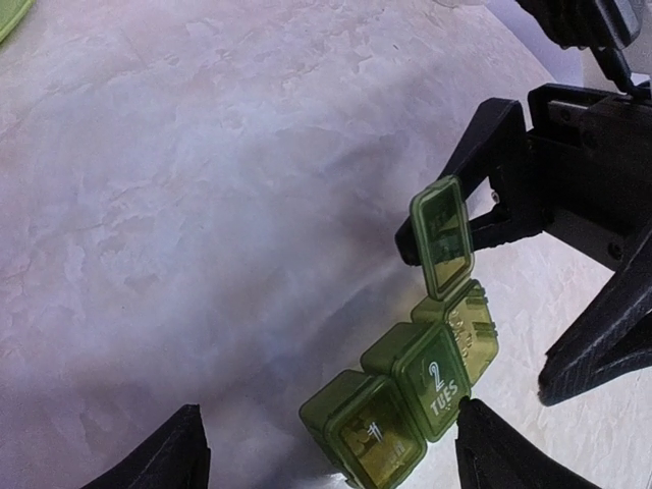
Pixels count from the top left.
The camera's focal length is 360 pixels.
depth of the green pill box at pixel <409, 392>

about 10.7 cm

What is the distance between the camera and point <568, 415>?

about 16.9 cm

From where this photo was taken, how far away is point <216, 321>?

about 12.2 cm

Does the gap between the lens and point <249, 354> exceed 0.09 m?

yes

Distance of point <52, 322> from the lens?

about 9.8 cm

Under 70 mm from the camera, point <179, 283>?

no

